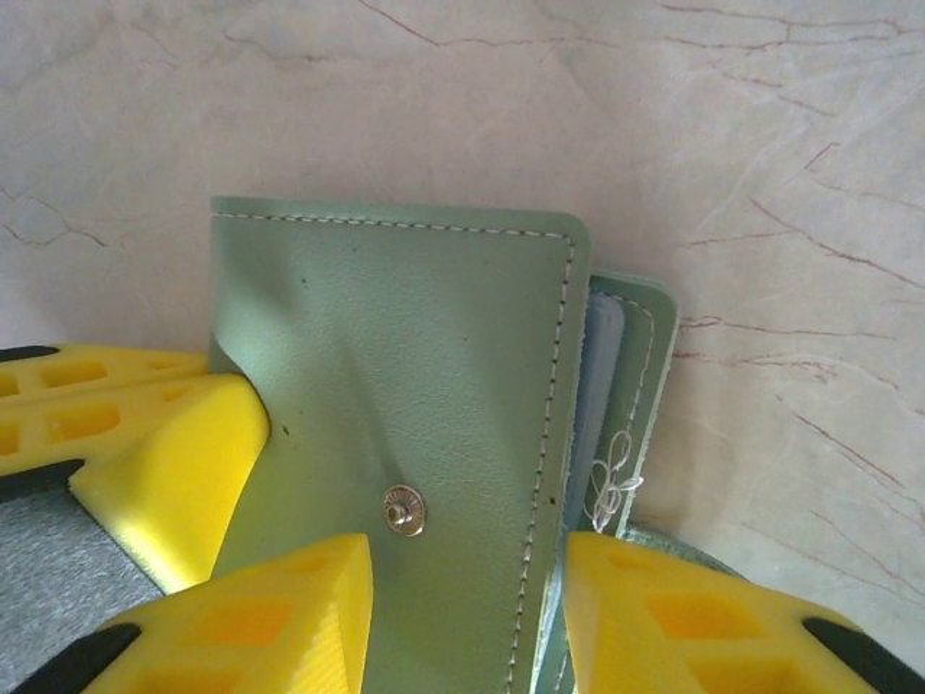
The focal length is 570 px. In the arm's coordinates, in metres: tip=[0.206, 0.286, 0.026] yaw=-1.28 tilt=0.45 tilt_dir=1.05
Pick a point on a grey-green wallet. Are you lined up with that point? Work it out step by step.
Grey-green wallet: pixel (406, 339)
Spot straight below the gripper: (467, 558)
Offset right in the image ~ -0.010 m
Offset up in the image ~ 0.037 m
Image right, in the arm's axes = (cos(yaw), sin(yaw)) = (cos(-1.28), sin(-1.28)) = (0.287, -0.958)
Image up, in the arm's axes = (-sin(yaw), cos(yaw)) = (0.958, 0.287)
Move = offset right * image right + offset up * image up = -0.010 * (0.287, -0.958) + 0.037 * (0.958, 0.287) = (0.033, 0.020) m
New position = tip + move = (0.206, 0.286) + (0.033, 0.020) = (0.239, 0.306) m
Distance to move = sqrt(0.033**2 + 0.020**2) = 0.039 m
Lined up (within 0.02 m)? 0.039 >= 0.02, so no
